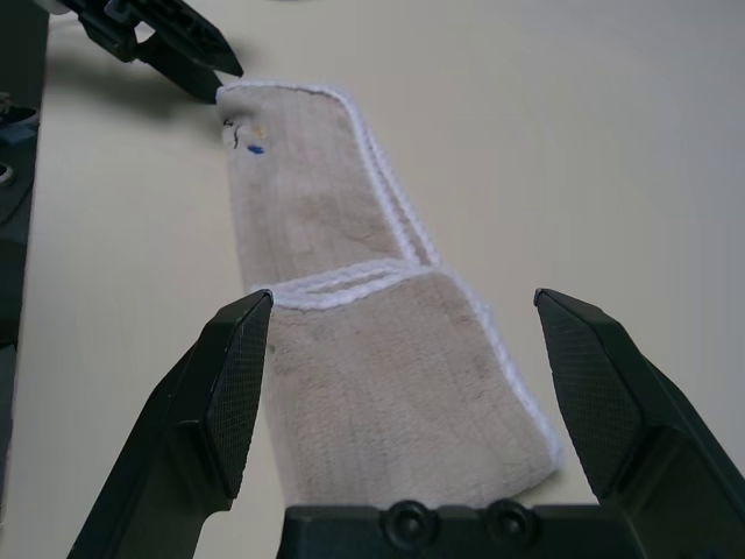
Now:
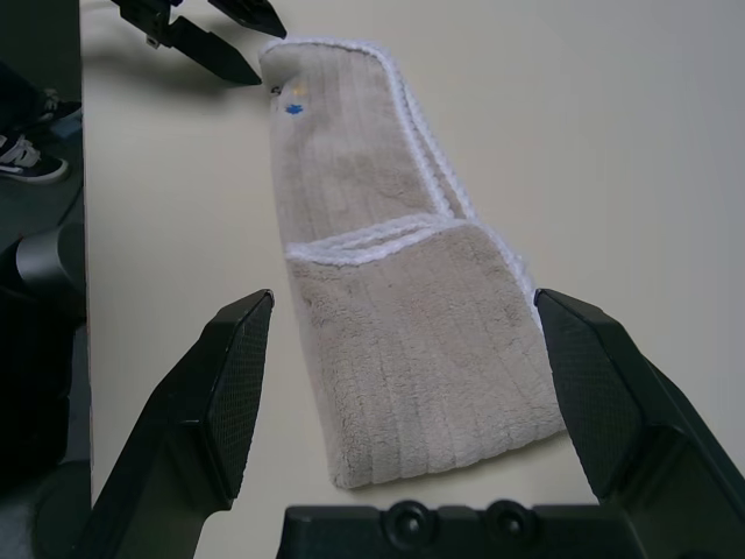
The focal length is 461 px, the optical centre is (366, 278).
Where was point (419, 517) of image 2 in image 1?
on the gripper
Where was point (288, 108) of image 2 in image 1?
[250, 147]
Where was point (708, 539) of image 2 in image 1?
on the gripper
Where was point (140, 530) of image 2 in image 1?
on the gripper
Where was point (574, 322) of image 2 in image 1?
on the gripper
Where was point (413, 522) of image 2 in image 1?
on the gripper
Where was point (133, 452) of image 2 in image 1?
on the gripper
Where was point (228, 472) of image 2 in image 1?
on the gripper
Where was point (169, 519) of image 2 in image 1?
on the gripper
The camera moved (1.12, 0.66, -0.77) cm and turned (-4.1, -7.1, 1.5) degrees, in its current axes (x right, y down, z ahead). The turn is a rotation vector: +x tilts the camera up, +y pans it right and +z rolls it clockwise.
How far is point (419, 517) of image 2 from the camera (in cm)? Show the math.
In image 1: it moves with the camera, so can't triangulate
Depth by eye ≈ 6.2 cm
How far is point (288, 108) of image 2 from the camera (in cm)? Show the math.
In image 1: (250, 147)
Lens distortion: small
Corrected for the turn = (250, 147) rotated by (4.1, 7.1, -1.5) degrees = (304, 116)
Disparity in x = 304 − 288 = 16 px
Pixels from centre = 304 − 366 = -62 px
Depth = (focal length × move right − pixels from centre × move ahead) / disparity = (461 × 1.12 − (-62) × (-0.77)) / 16 = (516.32 − 47.74) / 16 = 468.58 / 16 = 29.3 cm
